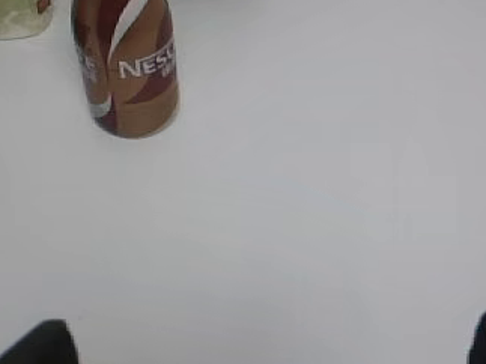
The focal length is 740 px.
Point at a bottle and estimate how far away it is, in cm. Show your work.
Pixel: (121, 8)
Edges: (73, 15), (167, 6)
Apparent size = √((167 - 73)² + (15 - 6)²) = 94 px
True size ≈ 5.0 cm
Distance = focal length · true size / apparent size = 740 · 5.0 / 94 = 39.4 cm
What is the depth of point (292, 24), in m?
0.529
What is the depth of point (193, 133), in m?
0.463
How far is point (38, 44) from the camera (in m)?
0.505
